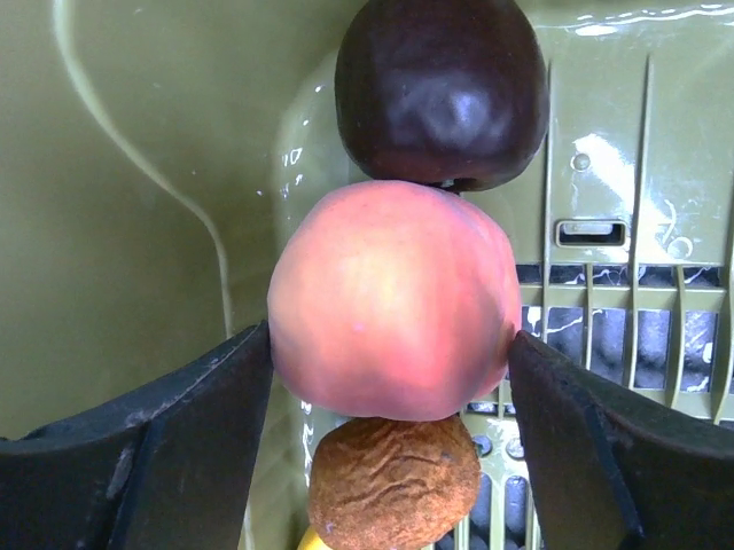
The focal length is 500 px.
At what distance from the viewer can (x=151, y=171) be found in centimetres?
14.4

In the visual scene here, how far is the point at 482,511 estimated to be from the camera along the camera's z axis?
0.710 ft

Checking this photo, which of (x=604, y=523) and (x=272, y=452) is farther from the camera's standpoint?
(x=272, y=452)

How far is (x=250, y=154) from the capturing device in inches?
7.26

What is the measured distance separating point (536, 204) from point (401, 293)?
0.088 meters

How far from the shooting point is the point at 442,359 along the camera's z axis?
0.408ft

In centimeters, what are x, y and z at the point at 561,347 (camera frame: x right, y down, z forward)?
(7.7, 2.9, 19.2)

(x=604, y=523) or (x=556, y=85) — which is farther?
(x=556, y=85)

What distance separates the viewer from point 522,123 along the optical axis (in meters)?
0.132

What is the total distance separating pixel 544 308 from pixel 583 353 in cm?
2.4

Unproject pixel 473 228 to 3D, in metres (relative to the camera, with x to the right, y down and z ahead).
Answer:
(0.029, -0.013, 0.134)

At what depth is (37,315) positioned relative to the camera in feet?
0.383

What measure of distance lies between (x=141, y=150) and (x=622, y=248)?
16.3 cm

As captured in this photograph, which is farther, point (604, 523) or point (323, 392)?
point (323, 392)

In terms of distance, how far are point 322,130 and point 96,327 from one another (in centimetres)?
11.2

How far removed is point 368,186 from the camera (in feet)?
0.454

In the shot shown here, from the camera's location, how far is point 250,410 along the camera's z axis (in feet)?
0.421

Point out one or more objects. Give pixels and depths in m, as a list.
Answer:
- pink-red round fruit (392, 300): 0.122 m
- dark purple ball (442, 92): 0.127 m
